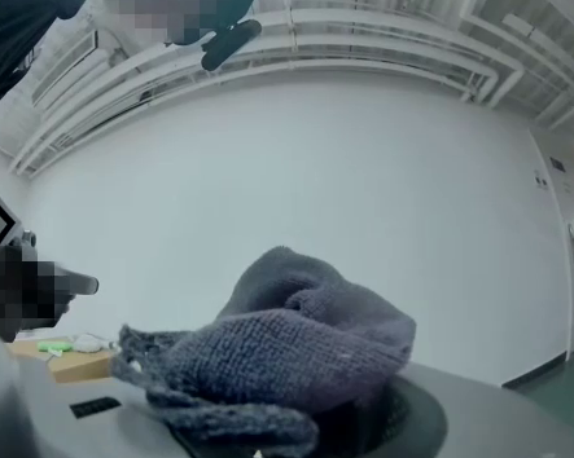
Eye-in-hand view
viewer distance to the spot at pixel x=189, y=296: 96 cm.
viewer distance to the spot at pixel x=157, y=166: 129 cm.
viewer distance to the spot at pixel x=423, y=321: 74 cm.
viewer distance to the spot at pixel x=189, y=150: 128 cm.
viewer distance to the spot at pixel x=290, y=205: 102 cm.
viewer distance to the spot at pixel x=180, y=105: 148 cm.
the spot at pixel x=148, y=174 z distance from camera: 129 cm.
